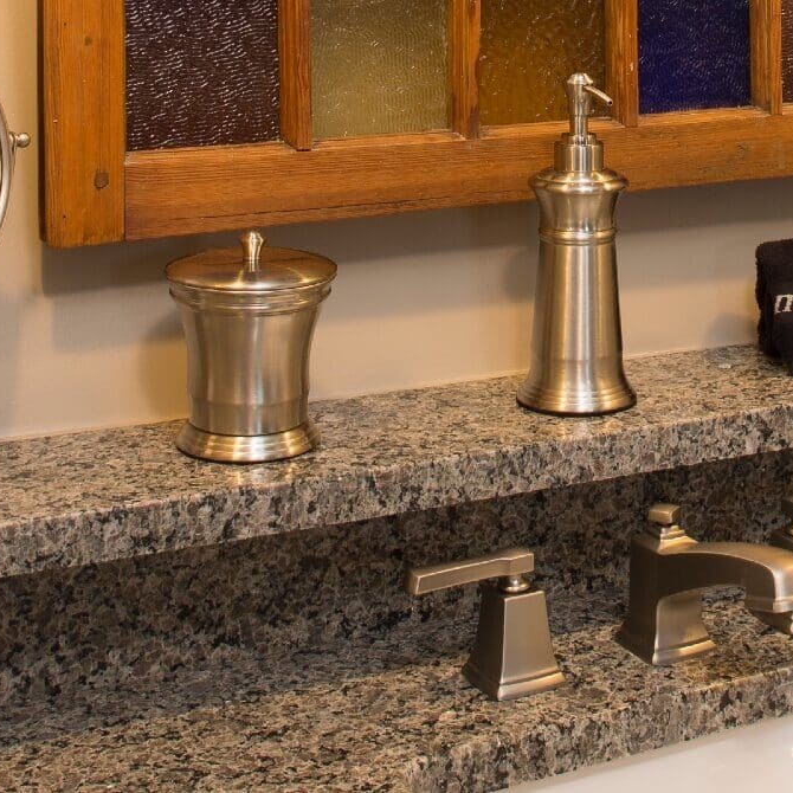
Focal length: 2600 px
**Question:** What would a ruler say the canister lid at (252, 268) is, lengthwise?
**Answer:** 0.10 metres

